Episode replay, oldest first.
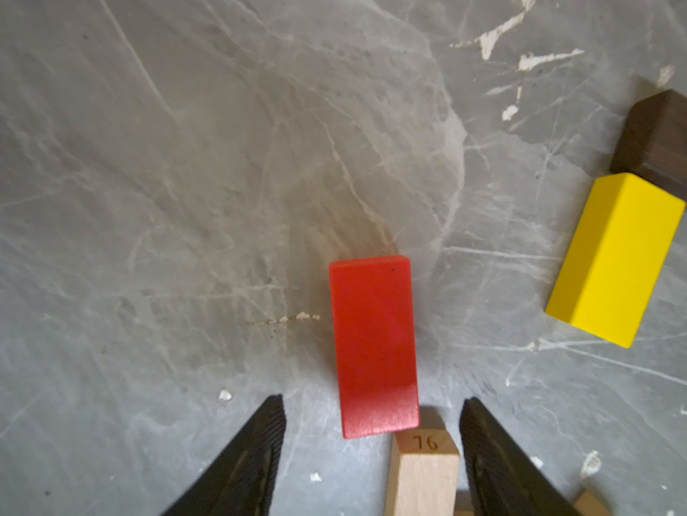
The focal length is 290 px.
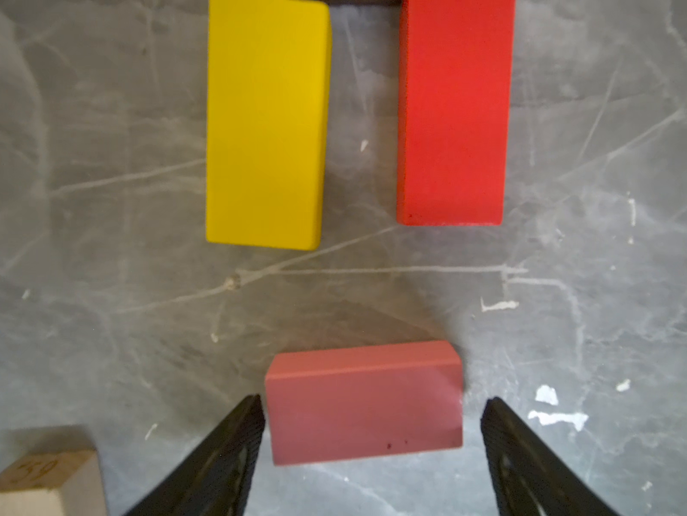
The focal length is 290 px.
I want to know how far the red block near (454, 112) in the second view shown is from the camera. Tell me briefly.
About 7.6 cm.

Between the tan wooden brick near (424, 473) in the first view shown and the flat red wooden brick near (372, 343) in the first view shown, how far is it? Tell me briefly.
That's roughly 5.4 cm.

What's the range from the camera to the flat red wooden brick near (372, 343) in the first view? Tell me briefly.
That's 10.4 cm.

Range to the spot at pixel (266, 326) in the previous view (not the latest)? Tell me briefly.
Maybe 11.8 cm.

